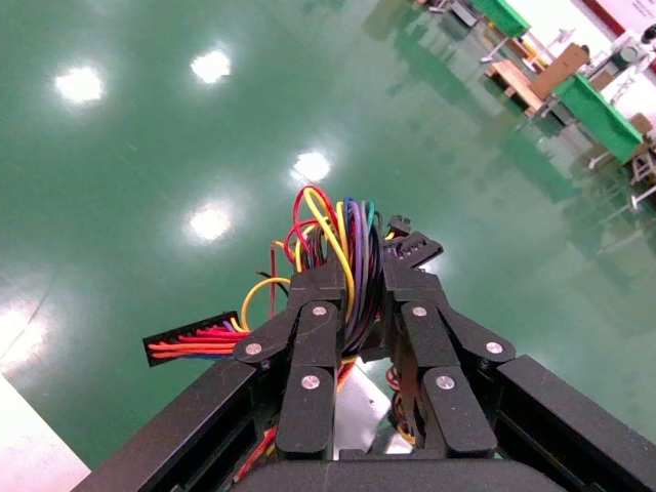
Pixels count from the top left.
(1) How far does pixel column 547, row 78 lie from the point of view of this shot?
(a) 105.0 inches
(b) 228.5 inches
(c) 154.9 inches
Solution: b
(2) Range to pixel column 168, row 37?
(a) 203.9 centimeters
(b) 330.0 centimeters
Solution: a
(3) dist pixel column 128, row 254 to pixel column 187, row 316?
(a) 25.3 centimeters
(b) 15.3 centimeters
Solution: a
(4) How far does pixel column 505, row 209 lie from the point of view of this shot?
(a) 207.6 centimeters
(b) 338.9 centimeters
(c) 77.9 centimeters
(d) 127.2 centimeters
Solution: b
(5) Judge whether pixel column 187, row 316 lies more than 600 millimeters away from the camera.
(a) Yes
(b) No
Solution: a
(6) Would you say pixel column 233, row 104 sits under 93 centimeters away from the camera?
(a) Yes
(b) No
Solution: b
